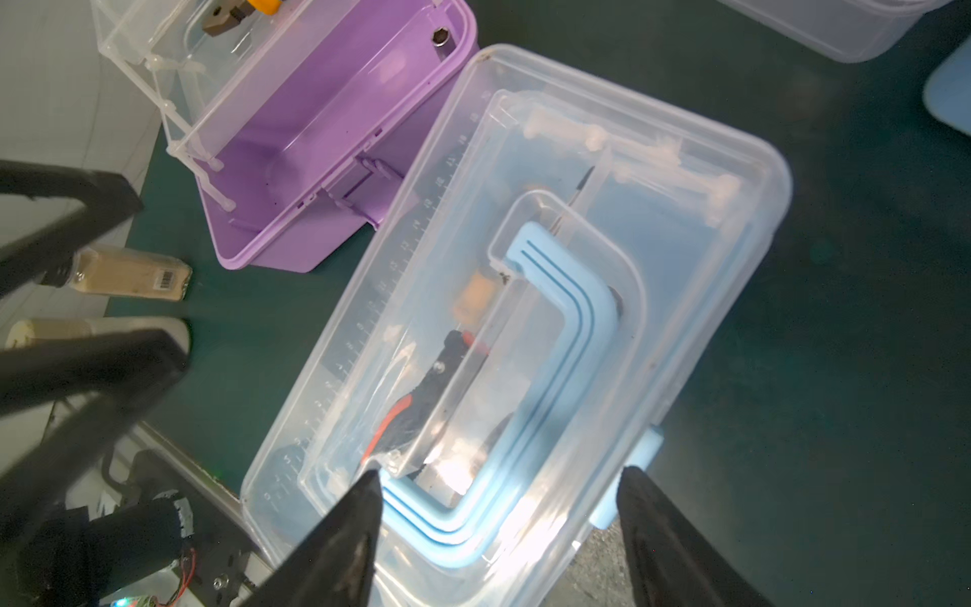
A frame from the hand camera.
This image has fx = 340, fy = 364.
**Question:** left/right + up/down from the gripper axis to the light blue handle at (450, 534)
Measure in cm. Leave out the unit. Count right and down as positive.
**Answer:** -1.7, 5.8

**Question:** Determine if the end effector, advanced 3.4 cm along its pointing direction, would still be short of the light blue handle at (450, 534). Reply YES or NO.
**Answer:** NO

